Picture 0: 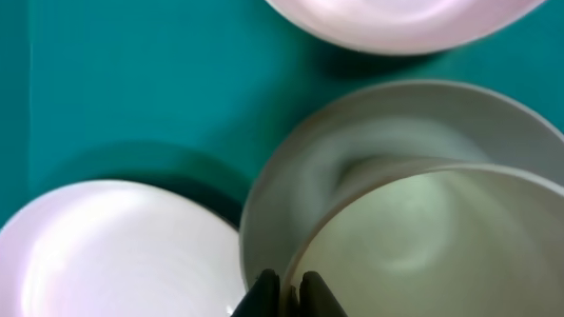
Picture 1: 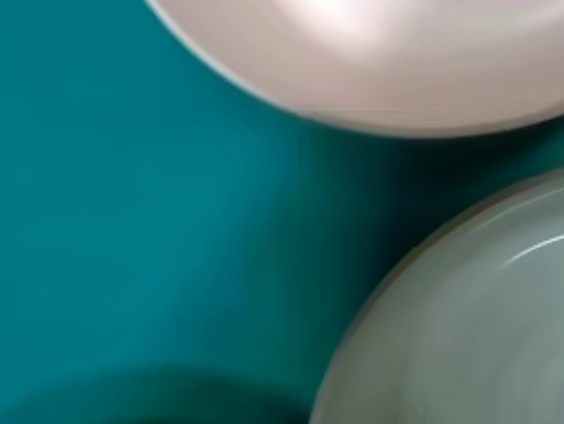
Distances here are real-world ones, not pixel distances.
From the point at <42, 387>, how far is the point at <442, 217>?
4.7in.
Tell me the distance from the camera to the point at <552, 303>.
5.8in.
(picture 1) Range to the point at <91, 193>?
7.5in.
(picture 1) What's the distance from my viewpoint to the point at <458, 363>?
6.0in.
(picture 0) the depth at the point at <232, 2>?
6.5in.
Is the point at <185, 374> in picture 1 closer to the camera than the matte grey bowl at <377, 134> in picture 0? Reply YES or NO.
NO.
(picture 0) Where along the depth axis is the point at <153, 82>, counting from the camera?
7.0in.
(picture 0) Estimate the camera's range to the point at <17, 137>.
7.5in.
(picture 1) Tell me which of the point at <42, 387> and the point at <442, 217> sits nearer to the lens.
The point at <442, 217>.
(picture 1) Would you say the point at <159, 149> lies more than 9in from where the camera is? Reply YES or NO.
NO.
